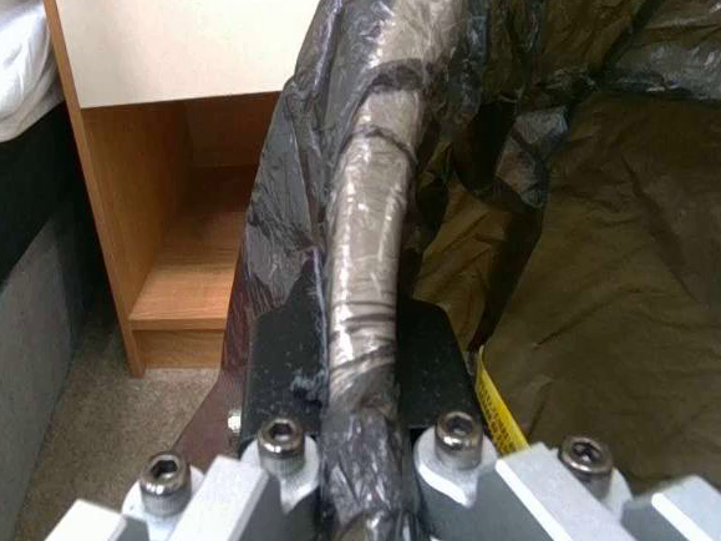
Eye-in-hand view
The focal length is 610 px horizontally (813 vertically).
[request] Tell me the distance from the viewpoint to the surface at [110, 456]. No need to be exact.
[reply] Roughly 0.66m
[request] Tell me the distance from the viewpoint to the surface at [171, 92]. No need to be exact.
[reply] Roughly 0.59m
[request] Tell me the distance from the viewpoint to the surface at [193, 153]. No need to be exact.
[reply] Roughly 0.93m
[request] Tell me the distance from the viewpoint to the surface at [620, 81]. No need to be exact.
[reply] Roughly 0.21m
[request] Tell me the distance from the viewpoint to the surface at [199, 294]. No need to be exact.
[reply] Roughly 0.73m
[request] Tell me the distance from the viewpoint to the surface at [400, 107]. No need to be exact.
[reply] Roughly 0.13m
